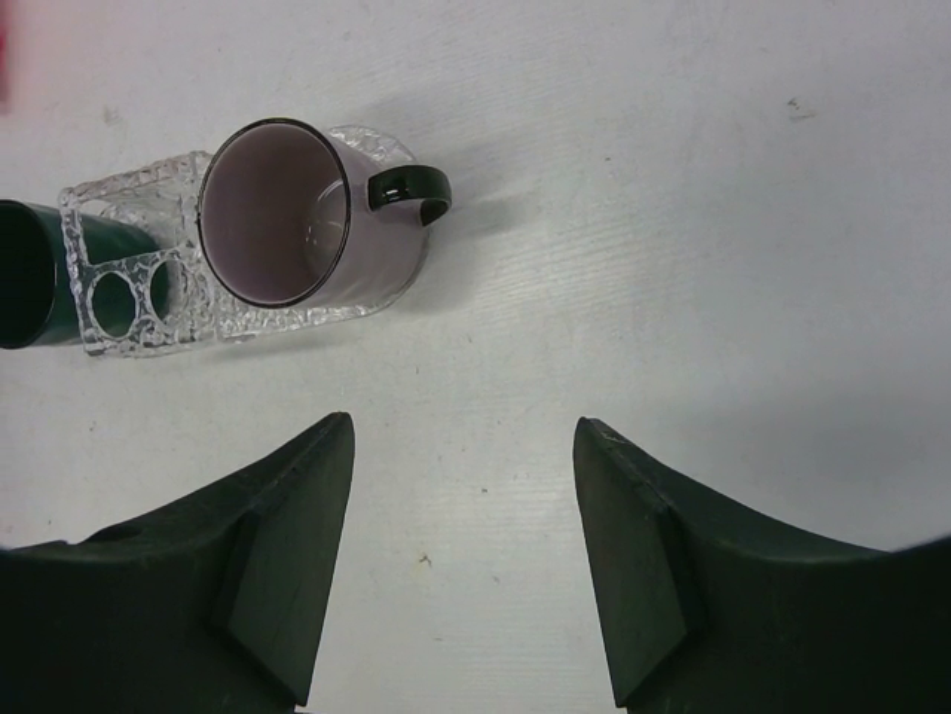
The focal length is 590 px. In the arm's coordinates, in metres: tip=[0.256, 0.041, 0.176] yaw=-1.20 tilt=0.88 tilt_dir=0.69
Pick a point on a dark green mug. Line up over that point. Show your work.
Dark green mug: at (24, 316)
Going straight down, the gripper lands at: (583, 374)
Error right in the picture ~ -0.352 m
Error up in the picture ~ 0.032 m
Picture right, in the arm's axes = (cos(yaw), sin(yaw)) = (cos(-1.20), sin(-1.20)) = (0.362, -0.932)
Picture up, in the arm's axes = (-sin(yaw), cos(yaw)) = (0.932, 0.362)
Move = error right * picture right + error up * picture up = -0.352 * (0.362, -0.932) + 0.032 * (0.932, 0.362) = (-0.098, 0.340) m
Target = tip + move = (0.256, 0.041) + (-0.098, 0.340) = (0.158, 0.381) m
Length of the move = sqrt((-0.098)**2 + 0.340**2) = 0.354 m
Already lined up (within 0.02 m)? 0.354 >= 0.02, so no
